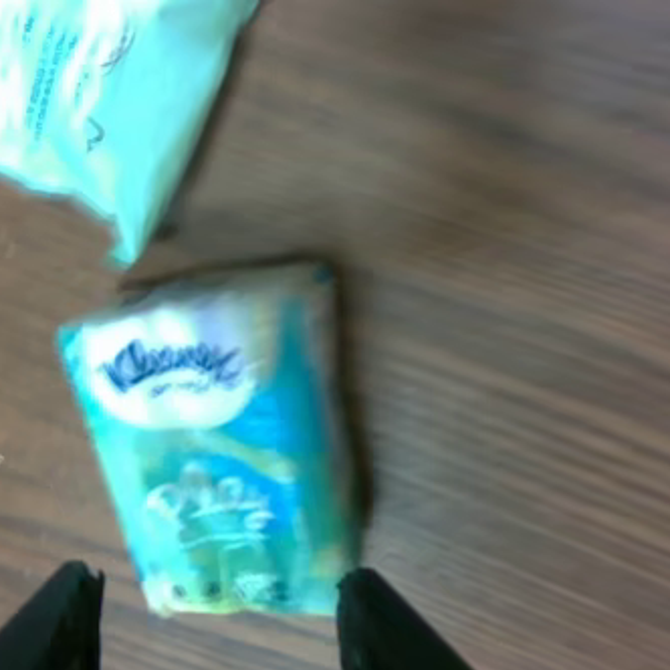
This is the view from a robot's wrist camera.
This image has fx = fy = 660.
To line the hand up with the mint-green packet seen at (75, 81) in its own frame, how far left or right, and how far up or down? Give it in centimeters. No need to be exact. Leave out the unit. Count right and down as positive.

[-3, -7]

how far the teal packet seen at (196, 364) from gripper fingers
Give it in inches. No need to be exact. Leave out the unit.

2

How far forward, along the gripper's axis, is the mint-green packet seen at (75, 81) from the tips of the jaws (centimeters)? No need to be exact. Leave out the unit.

5

